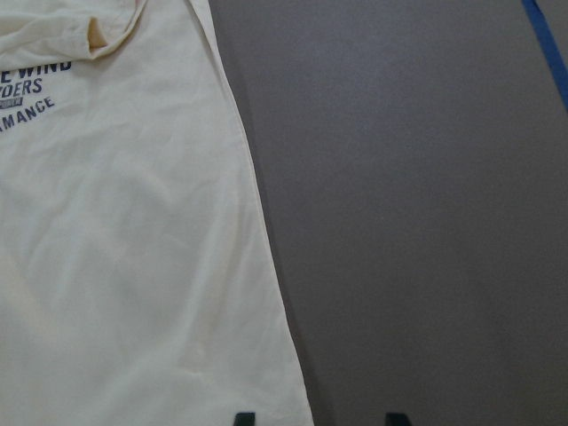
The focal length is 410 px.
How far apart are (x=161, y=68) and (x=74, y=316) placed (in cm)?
17.1

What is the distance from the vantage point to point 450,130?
0.25 metres

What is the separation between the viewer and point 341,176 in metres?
0.25

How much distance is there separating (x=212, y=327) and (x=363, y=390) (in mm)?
86

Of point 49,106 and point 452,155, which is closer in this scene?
point 452,155

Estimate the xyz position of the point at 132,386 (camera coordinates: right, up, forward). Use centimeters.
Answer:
(-8.1, -9.3, 21.8)

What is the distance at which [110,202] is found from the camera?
0.25 meters

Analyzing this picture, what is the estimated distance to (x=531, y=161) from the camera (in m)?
0.24

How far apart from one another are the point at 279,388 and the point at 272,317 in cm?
3.6

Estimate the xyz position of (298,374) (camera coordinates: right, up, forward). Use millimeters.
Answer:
(7, -84, 211)

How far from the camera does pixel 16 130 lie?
27.3cm

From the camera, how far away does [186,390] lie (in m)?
0.21

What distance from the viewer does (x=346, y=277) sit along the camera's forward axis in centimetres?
23.1

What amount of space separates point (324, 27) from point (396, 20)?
4.9cm

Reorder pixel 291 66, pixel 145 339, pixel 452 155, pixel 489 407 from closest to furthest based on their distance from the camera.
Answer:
pixel 489 407 → pixel 145 339 → pixel 452 155 → pixel 291 66

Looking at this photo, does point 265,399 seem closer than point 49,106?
Yes

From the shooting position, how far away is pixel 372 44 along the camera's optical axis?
0.908 feet

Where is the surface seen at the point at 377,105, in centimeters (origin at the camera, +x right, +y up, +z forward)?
(5.9, 6.8, 26.2)

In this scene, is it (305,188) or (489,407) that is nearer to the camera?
(489,407)

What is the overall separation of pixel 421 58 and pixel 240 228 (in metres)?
0.16

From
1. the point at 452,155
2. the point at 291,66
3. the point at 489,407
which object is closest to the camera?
the point at 489,407

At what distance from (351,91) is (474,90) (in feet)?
0.25

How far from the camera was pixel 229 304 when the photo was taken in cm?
22.9
